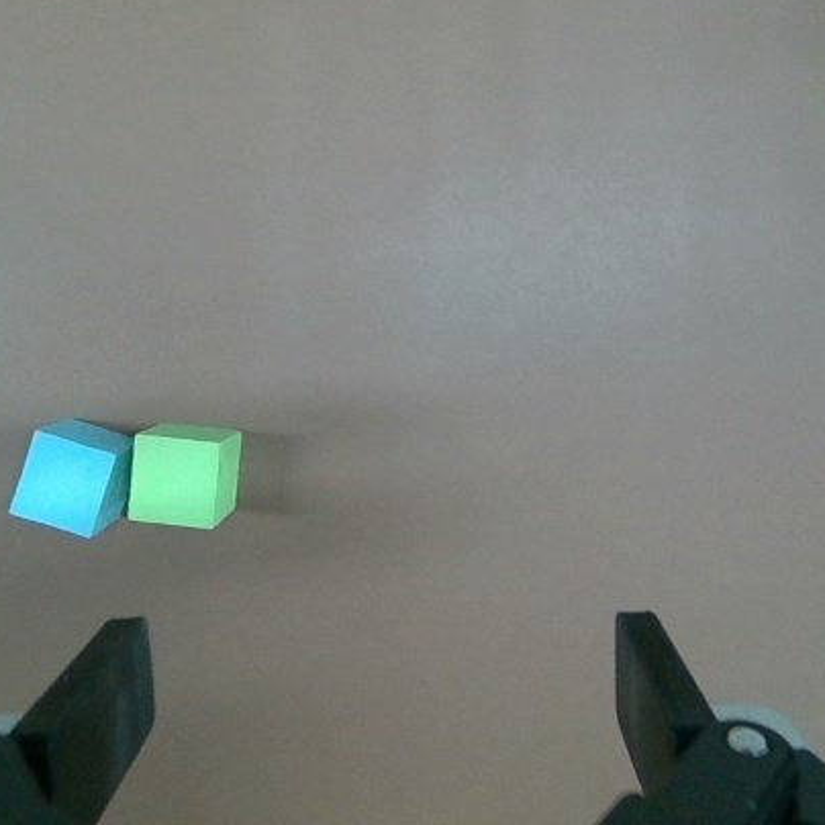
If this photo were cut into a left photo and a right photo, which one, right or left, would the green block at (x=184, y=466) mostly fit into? Left
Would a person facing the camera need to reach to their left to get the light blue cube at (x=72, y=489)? No
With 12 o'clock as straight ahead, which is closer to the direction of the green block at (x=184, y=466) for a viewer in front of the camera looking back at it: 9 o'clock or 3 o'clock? 3 o'clock
